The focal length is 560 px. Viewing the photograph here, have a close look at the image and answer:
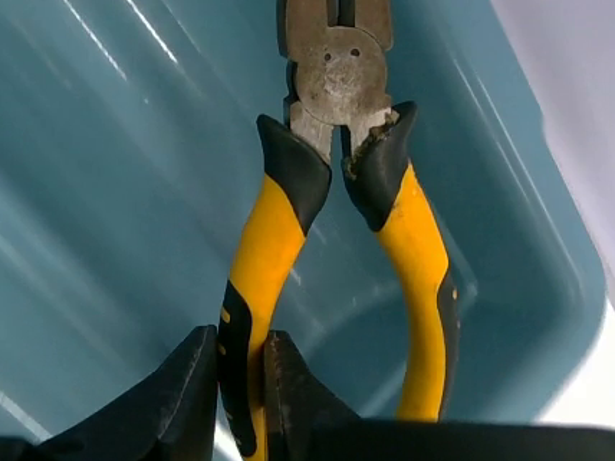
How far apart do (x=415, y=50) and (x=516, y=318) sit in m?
0.10

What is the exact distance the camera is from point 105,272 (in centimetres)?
19.4

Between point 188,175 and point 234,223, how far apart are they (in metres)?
0.03

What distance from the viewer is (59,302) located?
7.36 inches

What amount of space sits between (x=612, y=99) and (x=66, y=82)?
0.24 m

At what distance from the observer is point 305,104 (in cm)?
11.2

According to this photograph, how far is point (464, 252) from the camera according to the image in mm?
213

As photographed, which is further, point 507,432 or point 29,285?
point 29,285

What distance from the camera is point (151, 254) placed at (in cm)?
20.1

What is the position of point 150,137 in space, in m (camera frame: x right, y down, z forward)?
(-0.056, -0.033, 0.197)

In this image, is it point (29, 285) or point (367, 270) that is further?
point (367, 270)

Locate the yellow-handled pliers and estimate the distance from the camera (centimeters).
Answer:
(339,68), 11.1 centimeters

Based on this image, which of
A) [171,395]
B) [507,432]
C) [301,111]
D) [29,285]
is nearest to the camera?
[507,432]

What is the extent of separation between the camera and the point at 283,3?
10.9cm

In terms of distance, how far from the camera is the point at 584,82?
282mm

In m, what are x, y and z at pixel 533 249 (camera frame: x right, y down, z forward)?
(0.075, 0.007, 0.193)

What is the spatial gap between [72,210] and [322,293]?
104mm

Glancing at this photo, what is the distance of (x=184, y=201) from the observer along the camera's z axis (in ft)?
0.67
